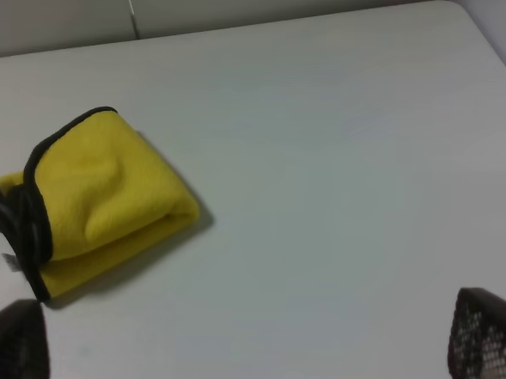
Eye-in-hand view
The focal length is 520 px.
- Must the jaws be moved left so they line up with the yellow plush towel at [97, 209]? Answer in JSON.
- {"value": true}
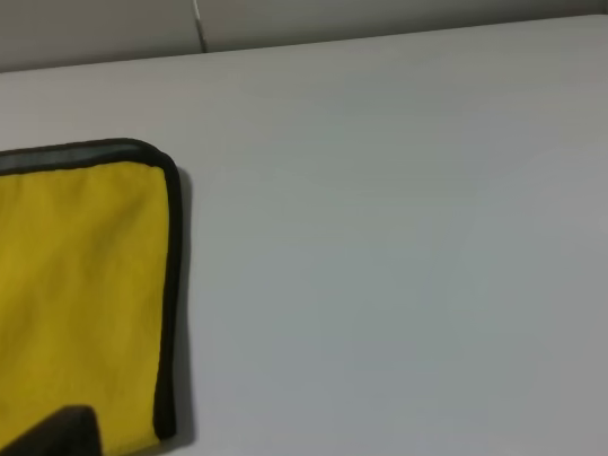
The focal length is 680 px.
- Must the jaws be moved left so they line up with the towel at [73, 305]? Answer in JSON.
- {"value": true}
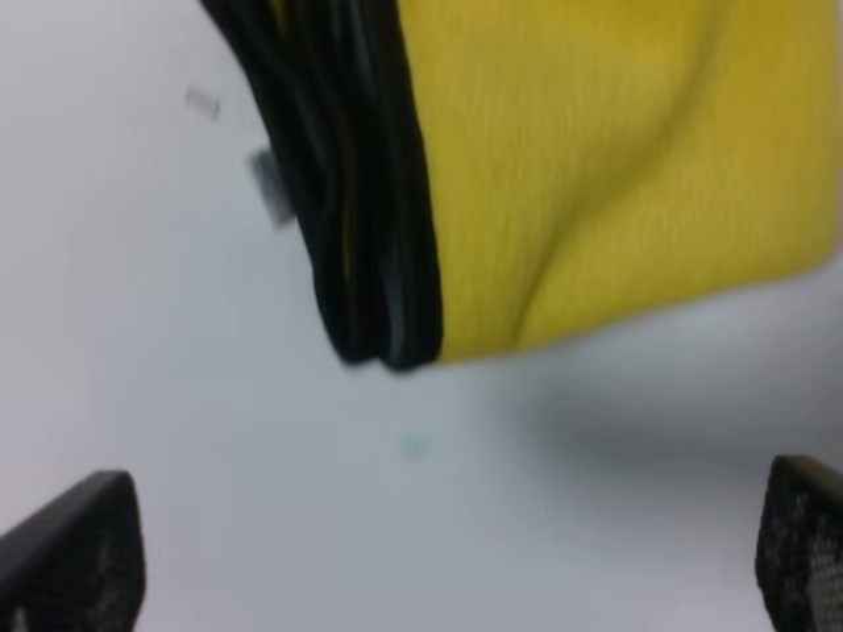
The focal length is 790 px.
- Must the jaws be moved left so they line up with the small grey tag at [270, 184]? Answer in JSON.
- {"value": true}
